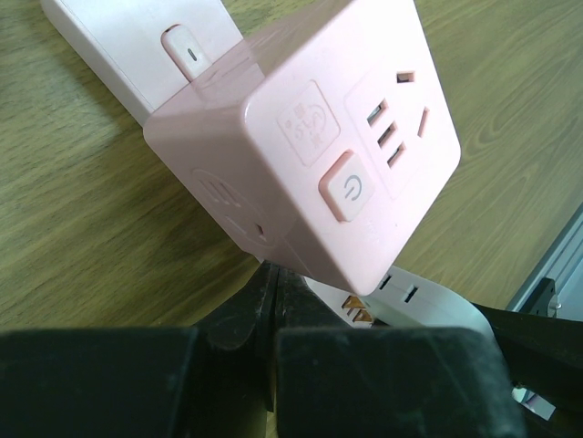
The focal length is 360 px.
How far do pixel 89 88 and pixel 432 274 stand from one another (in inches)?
9.68

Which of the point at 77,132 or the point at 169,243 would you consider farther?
the point at 169,243

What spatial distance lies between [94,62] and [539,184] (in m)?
0.411

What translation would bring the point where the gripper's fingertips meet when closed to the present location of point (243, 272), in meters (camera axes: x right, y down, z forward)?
(-0.018, 0.007, 0.021)

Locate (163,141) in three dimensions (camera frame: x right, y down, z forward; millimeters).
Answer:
(-39, -24, 105)

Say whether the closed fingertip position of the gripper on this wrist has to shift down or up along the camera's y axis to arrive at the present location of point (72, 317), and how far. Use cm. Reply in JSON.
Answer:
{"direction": "down", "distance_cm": 1.8}

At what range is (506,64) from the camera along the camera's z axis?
289mm

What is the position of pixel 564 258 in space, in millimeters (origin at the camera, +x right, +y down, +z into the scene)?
(347, 44, 452)

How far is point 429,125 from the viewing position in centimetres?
9.7

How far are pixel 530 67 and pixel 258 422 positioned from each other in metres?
0.371

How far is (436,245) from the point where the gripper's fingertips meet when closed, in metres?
0.165

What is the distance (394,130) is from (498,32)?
260 mm

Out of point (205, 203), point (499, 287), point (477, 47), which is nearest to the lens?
point (205, 203)

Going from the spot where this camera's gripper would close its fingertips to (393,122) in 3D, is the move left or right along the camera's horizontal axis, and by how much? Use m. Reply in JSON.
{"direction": "right", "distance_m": 0.031}

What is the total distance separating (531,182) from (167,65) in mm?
370

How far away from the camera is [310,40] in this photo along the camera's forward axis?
2.85 inches

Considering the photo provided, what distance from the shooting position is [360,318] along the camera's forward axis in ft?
0.556

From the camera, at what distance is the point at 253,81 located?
7.3 centimetres

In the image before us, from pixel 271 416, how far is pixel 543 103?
36.9 centimetres

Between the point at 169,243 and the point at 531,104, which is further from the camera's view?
the point at 531,104

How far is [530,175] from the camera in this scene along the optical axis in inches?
13.83

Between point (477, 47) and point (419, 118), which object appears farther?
point (477, 47)

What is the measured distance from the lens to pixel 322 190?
7.9 cm

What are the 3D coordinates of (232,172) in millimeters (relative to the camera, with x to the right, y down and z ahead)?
(-15, -12, 85)

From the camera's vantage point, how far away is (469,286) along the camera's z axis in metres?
0.311

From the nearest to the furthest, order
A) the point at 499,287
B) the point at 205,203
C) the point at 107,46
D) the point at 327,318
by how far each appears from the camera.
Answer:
the point at 327,318
the point at 107,46
the point at 205,203
the point at 499,287

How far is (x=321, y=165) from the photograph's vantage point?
0.078 meters
